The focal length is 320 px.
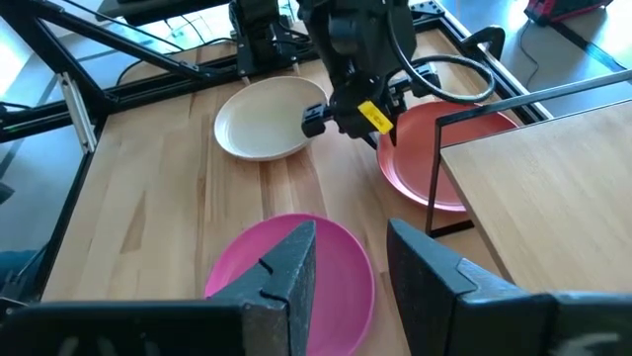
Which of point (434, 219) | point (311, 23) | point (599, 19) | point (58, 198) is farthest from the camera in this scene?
point (599, 19)

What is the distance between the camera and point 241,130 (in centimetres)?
56.5

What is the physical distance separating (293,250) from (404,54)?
289 millimetres

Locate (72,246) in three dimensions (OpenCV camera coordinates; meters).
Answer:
(-0.376, 0.102, 0.477)

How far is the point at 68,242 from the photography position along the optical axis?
48.3 cm

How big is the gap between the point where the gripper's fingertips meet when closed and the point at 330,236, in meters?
0.295

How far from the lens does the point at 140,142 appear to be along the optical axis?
0.599 metres

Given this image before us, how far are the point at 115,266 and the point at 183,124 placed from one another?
285mm

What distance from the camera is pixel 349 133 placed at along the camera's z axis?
42.4cm

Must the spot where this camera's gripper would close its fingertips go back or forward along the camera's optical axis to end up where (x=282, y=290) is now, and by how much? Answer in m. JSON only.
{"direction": "back", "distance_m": 0.048}

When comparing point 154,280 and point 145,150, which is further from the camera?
point 145,150

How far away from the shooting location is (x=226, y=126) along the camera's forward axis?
563 millimetres

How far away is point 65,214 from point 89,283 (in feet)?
0.512

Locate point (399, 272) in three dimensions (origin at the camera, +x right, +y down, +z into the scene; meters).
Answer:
(0.022, 0.026, 0.090)

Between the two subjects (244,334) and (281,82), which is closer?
(244,334)

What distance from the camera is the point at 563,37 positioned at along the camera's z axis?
1891 millimetres

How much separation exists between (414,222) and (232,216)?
25.3 centimetres

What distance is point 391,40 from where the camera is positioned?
0.302m

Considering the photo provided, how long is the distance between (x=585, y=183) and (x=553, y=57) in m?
2.027

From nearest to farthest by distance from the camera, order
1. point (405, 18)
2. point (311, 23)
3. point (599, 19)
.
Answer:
1. point (405, 18)
2. point (311, 23)
3. point (599, 19)

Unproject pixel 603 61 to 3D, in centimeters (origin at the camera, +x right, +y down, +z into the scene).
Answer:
(152.1, -63.3, 171.6)

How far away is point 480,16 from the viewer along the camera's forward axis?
2159 mm

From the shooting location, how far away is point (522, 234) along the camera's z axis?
0.756ft

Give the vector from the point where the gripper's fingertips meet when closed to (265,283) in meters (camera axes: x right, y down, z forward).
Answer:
(-0.022, 0.002, -0.046)

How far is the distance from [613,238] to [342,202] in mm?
288

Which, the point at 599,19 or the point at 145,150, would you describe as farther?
the point at 599,19

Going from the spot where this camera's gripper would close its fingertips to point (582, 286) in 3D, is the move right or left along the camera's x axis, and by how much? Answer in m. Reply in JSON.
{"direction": "right", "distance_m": 0.157}
